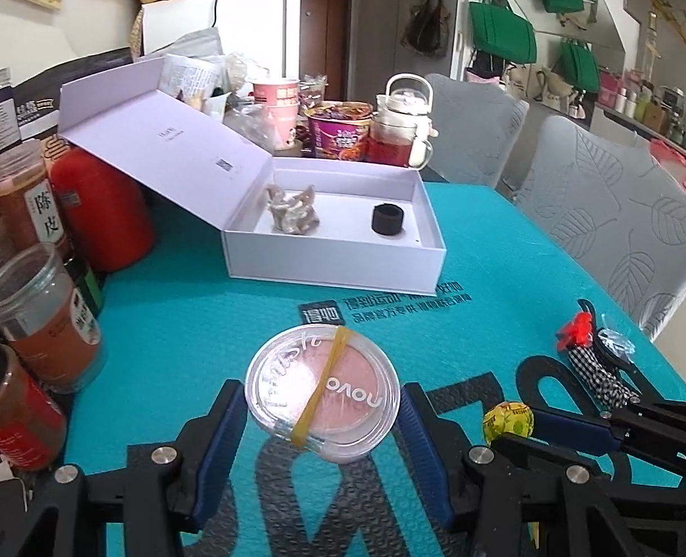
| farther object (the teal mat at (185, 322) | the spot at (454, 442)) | teal mat at (185, 322) |
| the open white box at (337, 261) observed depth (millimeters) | 339 |
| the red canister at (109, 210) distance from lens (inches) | 12.3 |
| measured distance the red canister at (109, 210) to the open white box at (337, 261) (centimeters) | 25.9 |
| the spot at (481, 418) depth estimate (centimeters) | 24.4 |
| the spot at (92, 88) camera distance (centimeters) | 26.5 |
